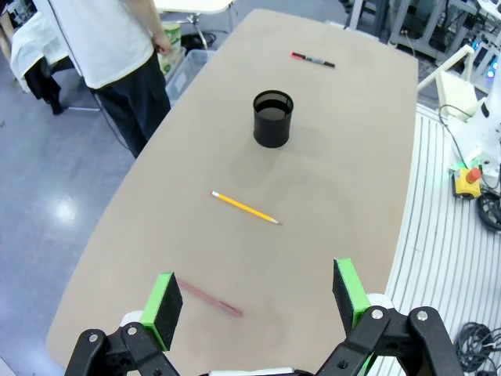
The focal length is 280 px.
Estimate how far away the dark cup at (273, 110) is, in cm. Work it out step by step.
Physical span ≈ 12.5 cm
Edge pixels: (273, 90), (273, 147)
Apparent span = 147 − 90 = 57 px
Depth = focal length × physical span / apparent span = 280 × 12.5 / 57 = 61.4 cm
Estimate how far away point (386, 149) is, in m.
0.63
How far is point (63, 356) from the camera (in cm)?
43.7
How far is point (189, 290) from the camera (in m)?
0.50
